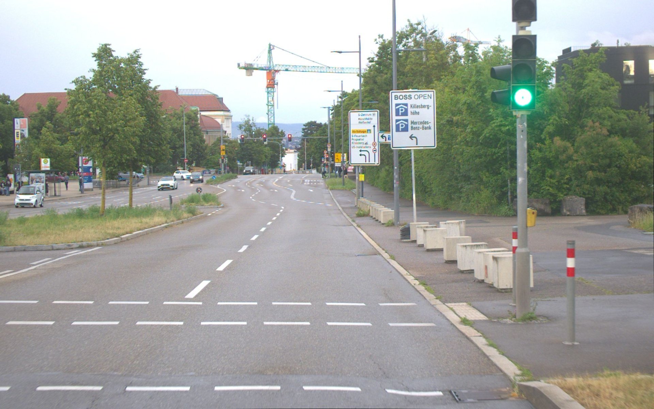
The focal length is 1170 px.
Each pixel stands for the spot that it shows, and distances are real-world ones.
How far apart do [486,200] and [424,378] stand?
3873 cm

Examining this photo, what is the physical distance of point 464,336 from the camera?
1226 centimetres

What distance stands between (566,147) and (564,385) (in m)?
37.1

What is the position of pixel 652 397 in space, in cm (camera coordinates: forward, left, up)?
(789, -222, -133)

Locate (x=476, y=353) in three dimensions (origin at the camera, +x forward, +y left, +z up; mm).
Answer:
(10963, -1428, -1425)

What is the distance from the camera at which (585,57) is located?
49.0 m

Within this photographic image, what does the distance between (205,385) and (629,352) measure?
3966 millimetres

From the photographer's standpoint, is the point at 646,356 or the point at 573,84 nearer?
the point at 646,356

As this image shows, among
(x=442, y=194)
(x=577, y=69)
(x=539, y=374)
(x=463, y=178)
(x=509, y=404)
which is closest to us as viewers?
(x=509, y=404)

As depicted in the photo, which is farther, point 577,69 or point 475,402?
point 577,69

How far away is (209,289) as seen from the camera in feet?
56.2

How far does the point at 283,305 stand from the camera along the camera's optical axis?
49.9 ft

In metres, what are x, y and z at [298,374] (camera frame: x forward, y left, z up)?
(9.51, 0.21, -1.41)

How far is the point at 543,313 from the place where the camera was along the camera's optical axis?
1309 cm

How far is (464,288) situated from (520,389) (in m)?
8.70

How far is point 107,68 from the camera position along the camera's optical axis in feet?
147

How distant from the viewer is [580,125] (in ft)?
155

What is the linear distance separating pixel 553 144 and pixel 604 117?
89.4 inches

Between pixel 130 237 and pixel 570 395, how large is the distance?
2338cm

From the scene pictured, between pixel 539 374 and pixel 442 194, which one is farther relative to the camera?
pixel 442 194

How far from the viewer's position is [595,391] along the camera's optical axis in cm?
814

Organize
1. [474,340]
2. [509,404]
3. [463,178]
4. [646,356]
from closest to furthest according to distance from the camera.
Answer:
[509,404] < [646,356] < [474,340] < [463,178]

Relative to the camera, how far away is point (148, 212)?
4277 cm
